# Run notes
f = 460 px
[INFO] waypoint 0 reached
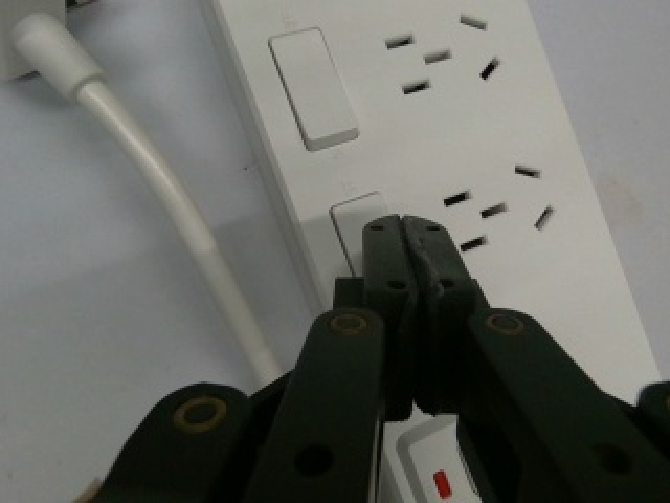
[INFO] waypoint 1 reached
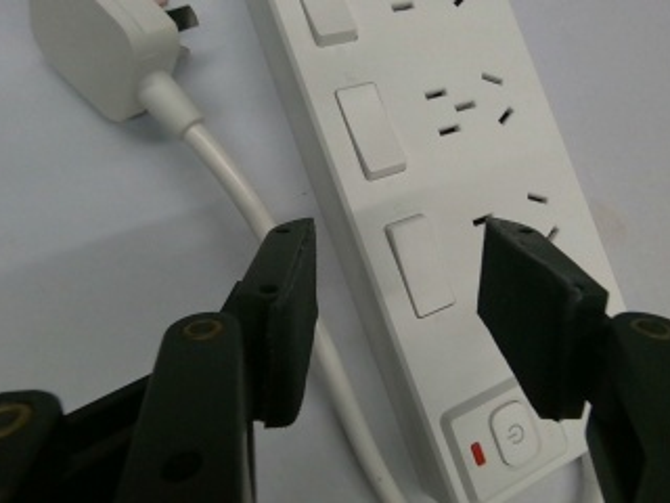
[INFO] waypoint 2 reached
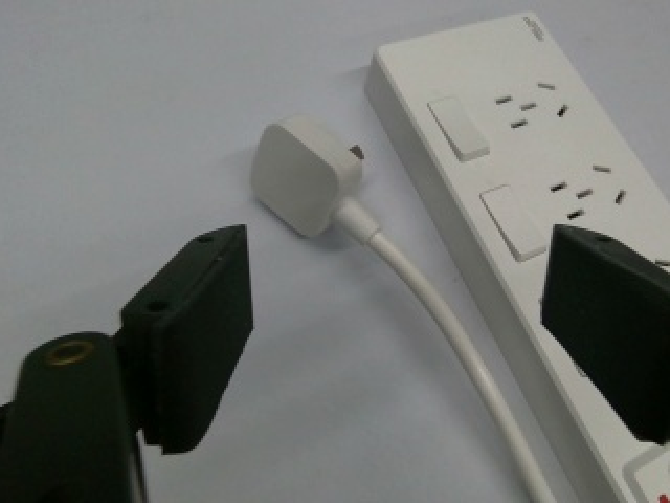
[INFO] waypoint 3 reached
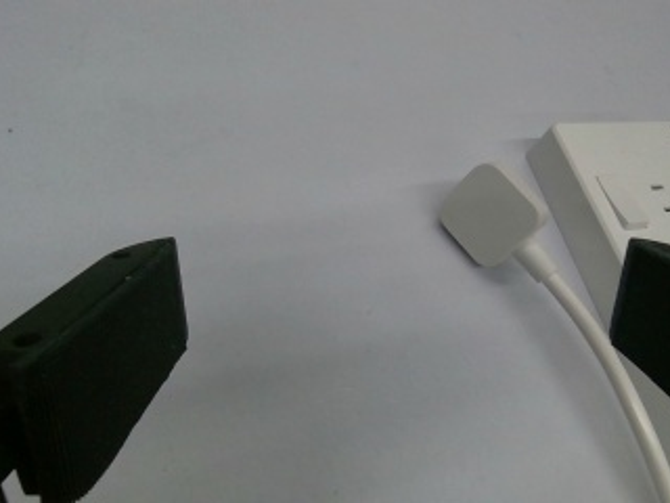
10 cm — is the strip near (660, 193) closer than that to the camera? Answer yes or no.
no
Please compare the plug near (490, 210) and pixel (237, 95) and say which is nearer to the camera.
the plug near (490, 210)
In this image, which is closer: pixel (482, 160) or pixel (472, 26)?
pixel (482, 160)
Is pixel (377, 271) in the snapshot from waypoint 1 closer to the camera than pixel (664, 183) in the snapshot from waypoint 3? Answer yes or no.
yes
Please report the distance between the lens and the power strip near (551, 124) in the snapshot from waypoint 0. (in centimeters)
12.3 cm
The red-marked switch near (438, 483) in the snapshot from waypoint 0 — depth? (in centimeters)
10.8 cm
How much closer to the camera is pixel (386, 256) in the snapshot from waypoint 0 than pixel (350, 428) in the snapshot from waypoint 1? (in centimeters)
5.5 cm
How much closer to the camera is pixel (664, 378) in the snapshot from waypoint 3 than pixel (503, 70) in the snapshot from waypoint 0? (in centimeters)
4.3 cm
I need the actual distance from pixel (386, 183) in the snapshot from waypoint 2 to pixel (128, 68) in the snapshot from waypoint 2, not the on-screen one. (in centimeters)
12.3 cm
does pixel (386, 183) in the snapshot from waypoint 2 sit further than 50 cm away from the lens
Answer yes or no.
no
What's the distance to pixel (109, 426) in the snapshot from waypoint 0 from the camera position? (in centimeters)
12.2 cm
